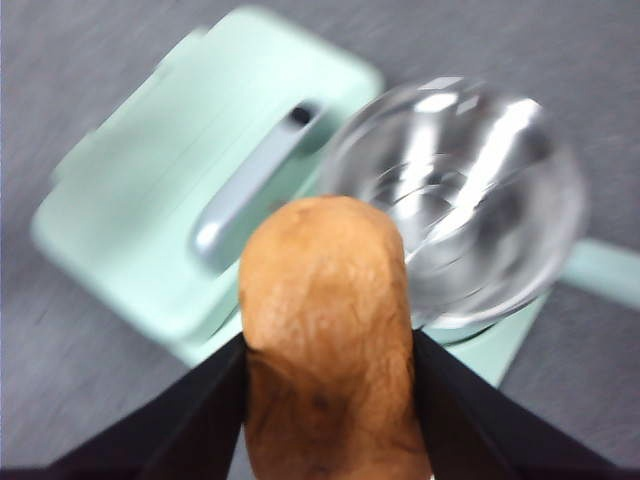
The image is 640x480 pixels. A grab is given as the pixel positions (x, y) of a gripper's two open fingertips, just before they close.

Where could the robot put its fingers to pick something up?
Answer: [[224, 172], [300, 216]]

